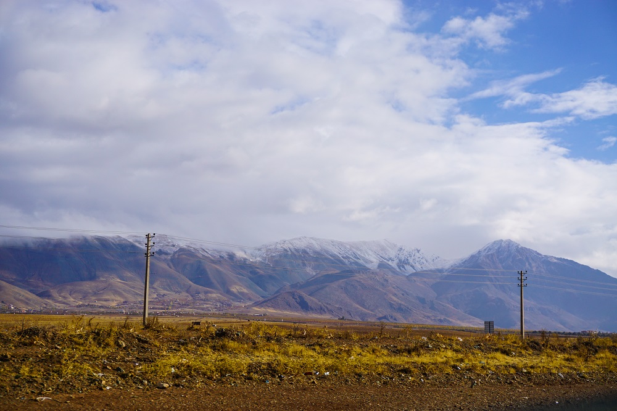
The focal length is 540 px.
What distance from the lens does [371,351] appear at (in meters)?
35.1

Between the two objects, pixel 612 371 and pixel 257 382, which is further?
pixel 612 371

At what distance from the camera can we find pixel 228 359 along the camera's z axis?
89.5ft

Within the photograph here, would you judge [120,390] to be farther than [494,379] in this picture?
No

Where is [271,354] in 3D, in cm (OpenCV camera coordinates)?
(-209, 849, 3056)

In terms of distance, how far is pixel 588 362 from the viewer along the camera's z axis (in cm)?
4106

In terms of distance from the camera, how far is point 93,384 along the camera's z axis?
21.2 m

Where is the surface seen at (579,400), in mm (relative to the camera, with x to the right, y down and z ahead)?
(14571, 10460, 28812)

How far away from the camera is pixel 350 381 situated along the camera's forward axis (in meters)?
26.8

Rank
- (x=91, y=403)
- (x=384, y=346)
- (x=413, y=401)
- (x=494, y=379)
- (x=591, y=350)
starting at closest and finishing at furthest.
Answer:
(x=91, y=403) → (x=413, y=401) → (x=494, y=379) → (x=384, y=346) → (x=591, y=350)

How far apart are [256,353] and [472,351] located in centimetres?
1801

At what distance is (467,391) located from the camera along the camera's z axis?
27.7 metres

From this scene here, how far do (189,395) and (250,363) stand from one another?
230 inches

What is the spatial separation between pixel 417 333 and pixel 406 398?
53236 mm

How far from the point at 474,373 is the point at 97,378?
21016 mm

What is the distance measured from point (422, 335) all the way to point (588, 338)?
18.8 m

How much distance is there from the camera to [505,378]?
3150 cm

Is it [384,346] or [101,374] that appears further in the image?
[384,346]

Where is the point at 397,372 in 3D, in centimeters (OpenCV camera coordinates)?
(491, 920, 2955)

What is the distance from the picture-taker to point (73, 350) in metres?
24.6

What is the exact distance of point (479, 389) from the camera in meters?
28.5

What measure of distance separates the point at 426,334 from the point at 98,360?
5354 cm

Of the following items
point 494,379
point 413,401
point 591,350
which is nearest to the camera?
point 413,401
